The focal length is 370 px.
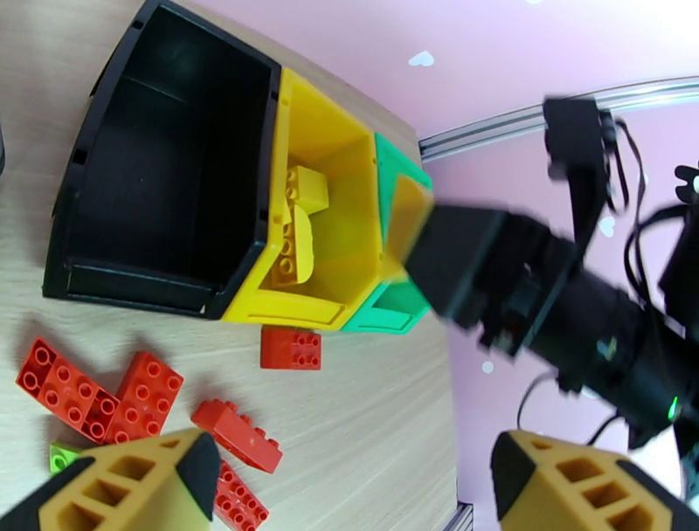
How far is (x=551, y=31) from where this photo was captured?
0.340 metres

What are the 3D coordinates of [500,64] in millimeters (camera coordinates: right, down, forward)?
(213, -300, 428)

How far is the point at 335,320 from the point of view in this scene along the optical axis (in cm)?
30.3

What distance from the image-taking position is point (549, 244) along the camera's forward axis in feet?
0.475

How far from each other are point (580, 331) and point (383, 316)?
8.82 inches

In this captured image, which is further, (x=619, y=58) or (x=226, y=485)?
(x=619, y=58)

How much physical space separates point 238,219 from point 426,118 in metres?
0.484

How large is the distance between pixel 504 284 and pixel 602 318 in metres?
0.055

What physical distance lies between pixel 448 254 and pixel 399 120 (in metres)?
0.482

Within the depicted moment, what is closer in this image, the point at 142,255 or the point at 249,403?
the point at 142,255

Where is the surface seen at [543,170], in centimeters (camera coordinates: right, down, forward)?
(33.9, -18.1, 56.6)

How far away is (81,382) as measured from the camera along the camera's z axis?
0.149 metres

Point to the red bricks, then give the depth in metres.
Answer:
[70, 384], 0.143 metres

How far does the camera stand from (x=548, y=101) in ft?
0.518

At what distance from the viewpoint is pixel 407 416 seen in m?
0.449

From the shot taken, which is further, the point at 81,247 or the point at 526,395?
the point at 526,395

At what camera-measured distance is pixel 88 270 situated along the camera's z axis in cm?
14.6

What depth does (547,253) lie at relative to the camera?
0.144 m

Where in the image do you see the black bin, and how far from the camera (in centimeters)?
[131,279], 16.7 centimeters
